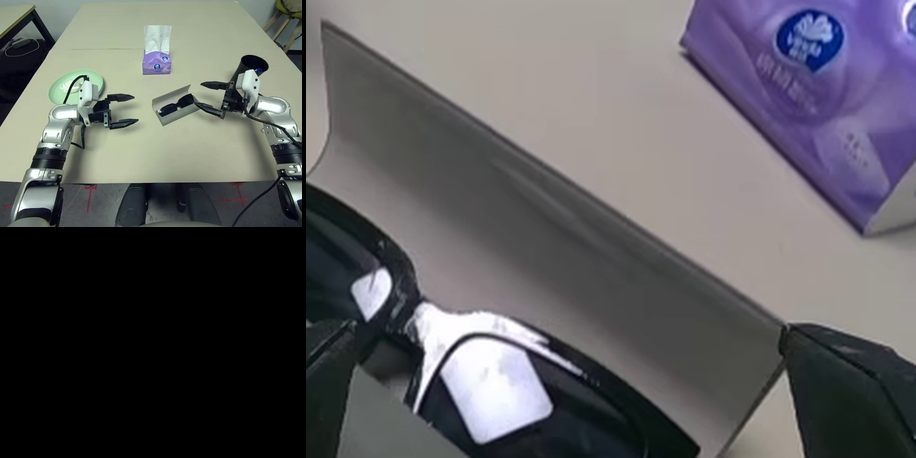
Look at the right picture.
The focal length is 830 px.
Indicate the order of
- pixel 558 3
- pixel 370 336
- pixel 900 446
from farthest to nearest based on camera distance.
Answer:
pixel 558 3, pixel 370 336, pixel 900 446

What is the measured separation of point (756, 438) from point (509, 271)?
0.081m

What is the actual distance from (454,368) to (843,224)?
17.1cm

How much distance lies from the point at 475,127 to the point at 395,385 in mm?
69

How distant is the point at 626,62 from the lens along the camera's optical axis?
35.2cm

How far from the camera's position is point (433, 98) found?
8.64 inches

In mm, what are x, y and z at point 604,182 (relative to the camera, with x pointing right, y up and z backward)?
(-3, 16, -290)

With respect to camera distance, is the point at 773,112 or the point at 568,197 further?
the point at 773,112

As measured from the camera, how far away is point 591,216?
0.207 m

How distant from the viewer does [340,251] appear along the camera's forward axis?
20.4cm

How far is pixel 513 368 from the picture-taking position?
19.2cm

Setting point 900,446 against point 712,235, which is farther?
point 712,235

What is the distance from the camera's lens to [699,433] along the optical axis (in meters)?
0.220

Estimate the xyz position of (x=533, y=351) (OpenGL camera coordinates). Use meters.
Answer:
(-0.018, -0.029, -0.196)

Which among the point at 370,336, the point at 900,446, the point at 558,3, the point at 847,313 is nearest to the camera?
the point at 900,446

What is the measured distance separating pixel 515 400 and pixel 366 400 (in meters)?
0.035

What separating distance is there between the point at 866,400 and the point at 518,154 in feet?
0.419

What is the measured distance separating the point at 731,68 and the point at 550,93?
0.072 m

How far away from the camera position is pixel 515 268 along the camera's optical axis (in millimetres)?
238

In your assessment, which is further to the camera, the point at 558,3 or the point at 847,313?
the point at 558,3

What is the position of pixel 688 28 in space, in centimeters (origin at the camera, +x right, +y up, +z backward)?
(3.1, 8.1, -35.7)

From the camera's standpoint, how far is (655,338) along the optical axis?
218 millimetres

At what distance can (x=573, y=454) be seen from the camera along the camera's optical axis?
0.183 metres
